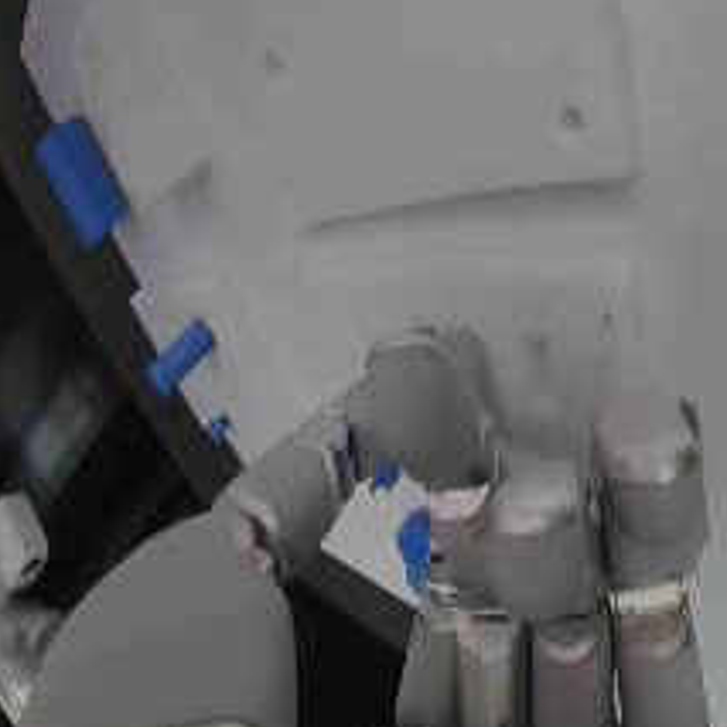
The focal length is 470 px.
(1) How much further from the lens than the spot at pixel (547, 418) is the spot at pixel (261, 131), in inches?
Solution: 0.9
(2) How much further from the lens than the spot at pixel (660, 346) is the spot at pixel (267, 274), in inches?
Solution: 4.0
(3) How much further from the lens than the spot at pixel (465, 192) is the spot at pixel (343, 697), in inches?
Solution: 22.9
